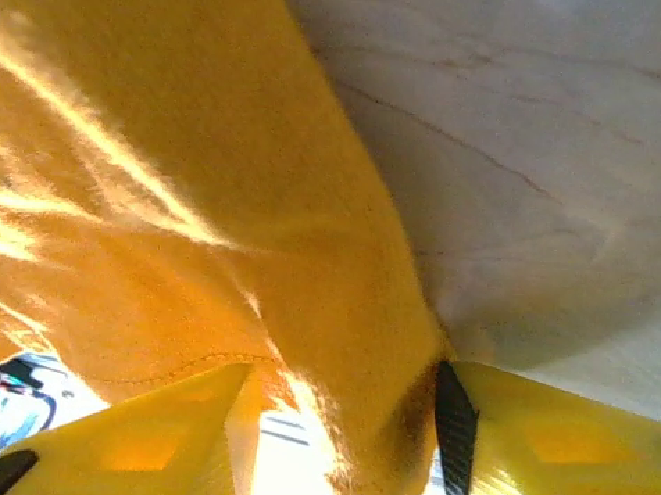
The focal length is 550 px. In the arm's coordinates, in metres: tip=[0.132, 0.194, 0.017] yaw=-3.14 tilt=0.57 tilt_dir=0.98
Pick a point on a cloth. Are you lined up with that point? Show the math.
Cloth: at (374, 406)
Spot straight below the gripper: (348, 390)
Error right in the image ≈ 0.005 m
Error up in the image ≈ 0.007 m, ignoring height (the point only appears below the landing spot because of the viewpoint)
Image right, in the arm's axes = (cos(yaw), sin(yaw)) = (cos(-3.14), sin(-3.14)) = (-1.000, -0.002)
Image up, in the arm's axes = (-sin(yaw), cos(yaw)) = (0.002, -1.000)
Move = error right × image right + error up × image up = 0.005 × (-1.000, -0.002) + 0.007 × (0.002, -1.000) = (-0.005, -0.007) m
Goal = tip + move = (0.132, 0.194) + (-0.005, -0.007) = (0.127, 0.187) m
Distance to move = √((-0.005)² + (-0.007)²) = 0.009 m
Lined up (within 0.02 m)? 0.009 < 0.02, so yes
